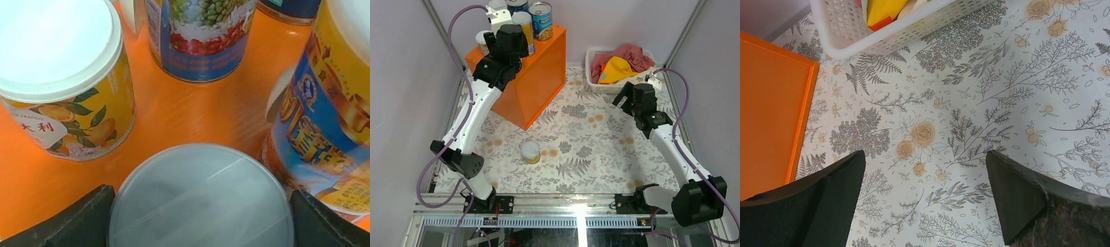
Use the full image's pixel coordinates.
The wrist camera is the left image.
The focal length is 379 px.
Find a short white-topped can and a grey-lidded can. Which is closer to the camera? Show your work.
Short white-topped can: pixel (45, 46), depth ~ 16.1 cm
Grey-lidded can: pixel (201, 241), depth ~ 13.1 cm
Depths: 13.1 < 16.1
Answer: grey-lidded can
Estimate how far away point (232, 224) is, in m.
0.13
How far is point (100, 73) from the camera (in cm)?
16.4
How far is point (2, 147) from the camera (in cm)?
21.9
